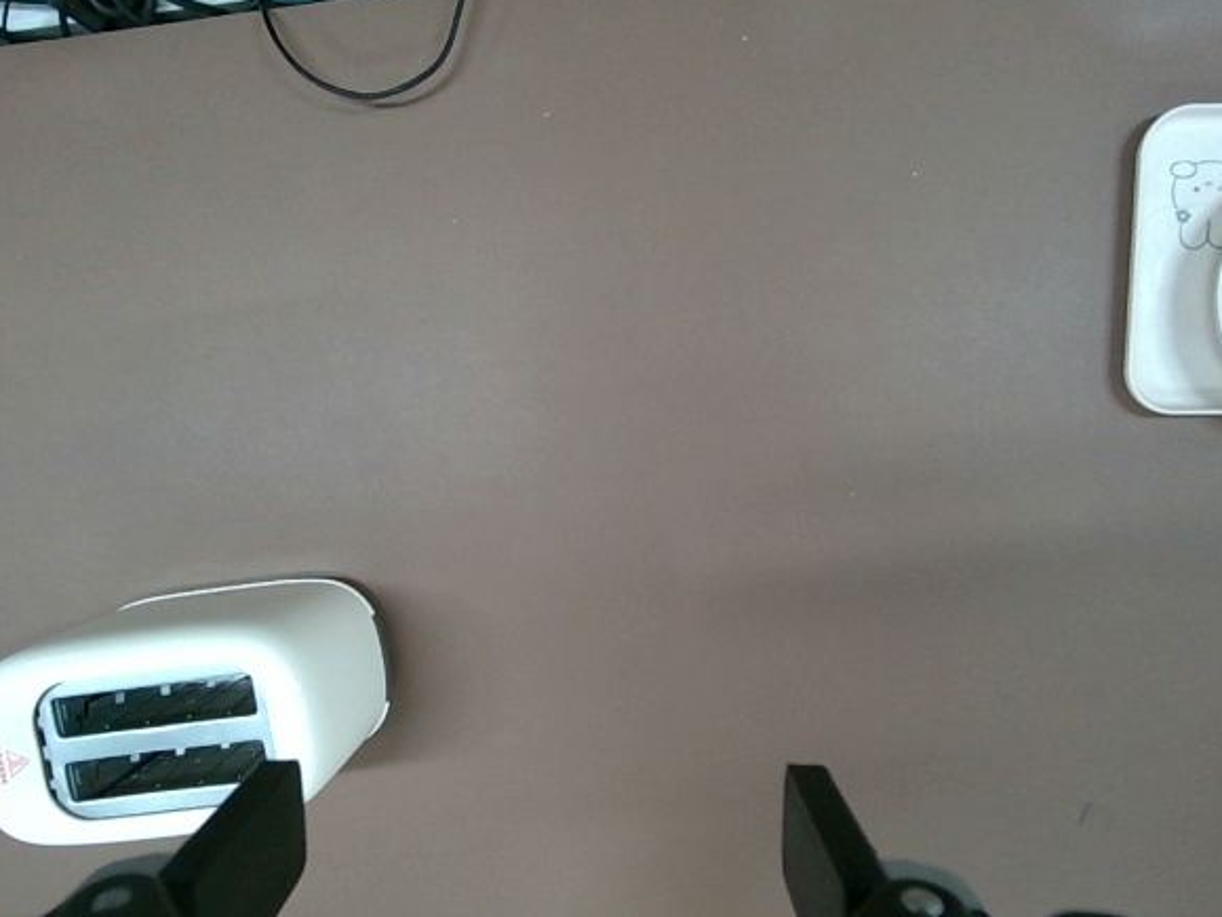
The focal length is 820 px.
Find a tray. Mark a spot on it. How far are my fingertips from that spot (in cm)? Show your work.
Where the fingertips would meet: pixel (543, 813), depth ≈ 16.4 cm
Tray: pixel (1174, 308), depth ≈ 59.7 cm
Ahead = object depth - fingertip depth = 59.7 - 16.4 = 43.3 cm
Right of the fingertips ≈ 43.8 cm
Down from the fingertips ≈ -20.7 cm
Total distance = √(ahead² + right² + down²) = √(43.3² + 43.8² + (-20.7)²) = 65.0 cm
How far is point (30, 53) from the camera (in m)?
0.61
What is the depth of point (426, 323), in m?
0.62
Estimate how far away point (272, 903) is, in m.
0.14
